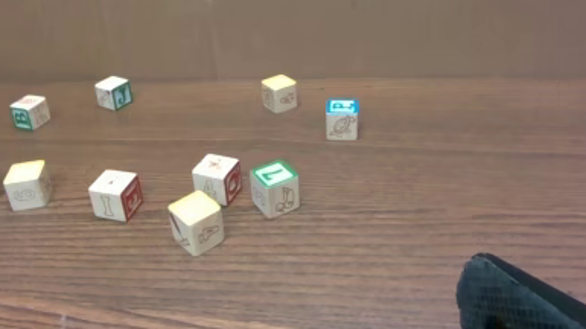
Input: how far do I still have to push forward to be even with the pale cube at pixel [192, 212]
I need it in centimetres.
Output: 22.2 centimetres ahead.
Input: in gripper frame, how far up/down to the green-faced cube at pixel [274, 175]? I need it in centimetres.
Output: Shift 14.8 centimetres down.
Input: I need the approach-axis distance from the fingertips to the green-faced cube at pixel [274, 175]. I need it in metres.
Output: 0.257 metres along the approach axis.
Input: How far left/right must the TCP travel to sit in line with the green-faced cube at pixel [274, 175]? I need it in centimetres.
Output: That's 3.8 centimetres to the right.
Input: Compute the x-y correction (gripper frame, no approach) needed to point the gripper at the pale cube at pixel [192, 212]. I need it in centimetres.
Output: Shift 2.4 centimetres to the left and 15.7 centimetres down.
